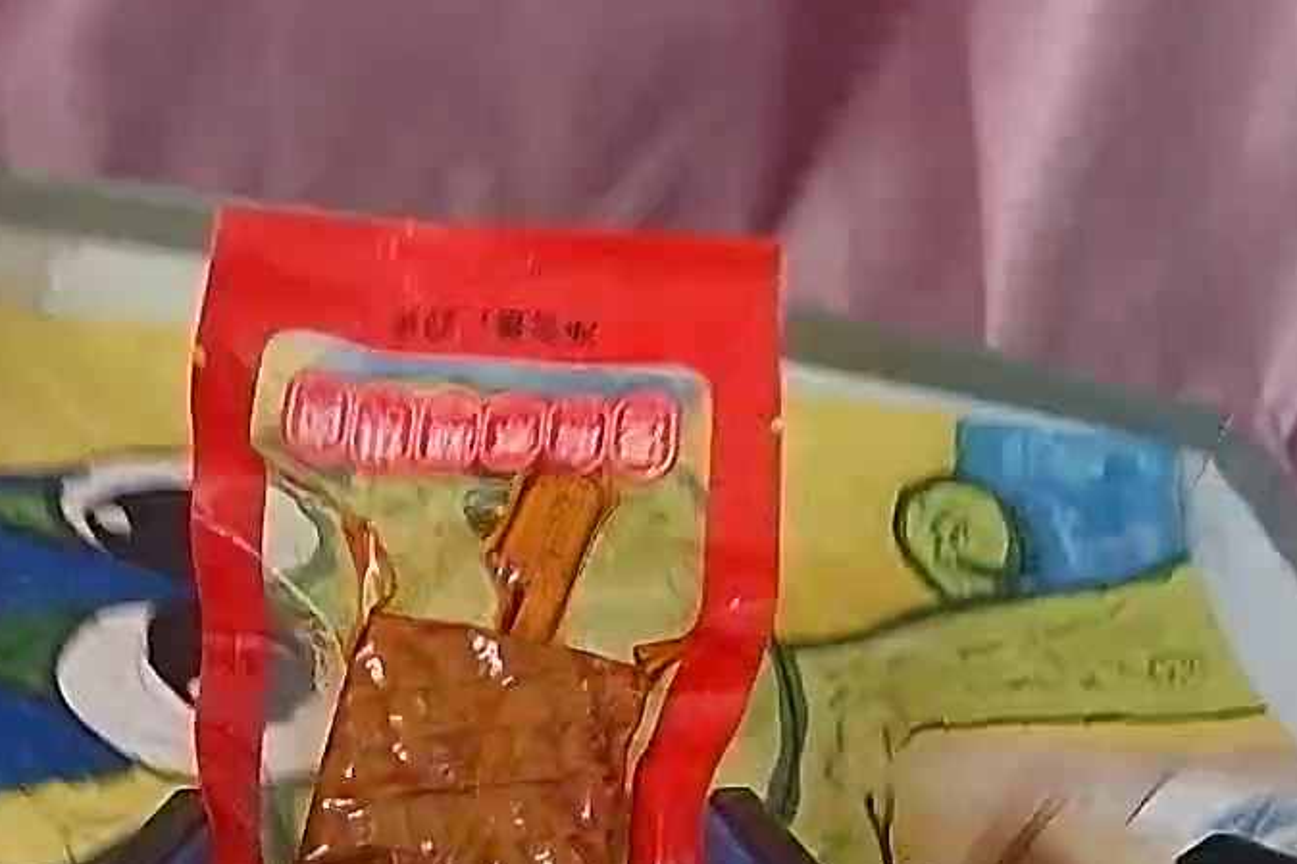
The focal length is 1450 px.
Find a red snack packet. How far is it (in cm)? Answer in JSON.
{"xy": [485, 466], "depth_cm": 15.9}
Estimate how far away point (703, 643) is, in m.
0.156
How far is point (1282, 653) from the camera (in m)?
0.298
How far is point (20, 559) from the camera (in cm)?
25.5
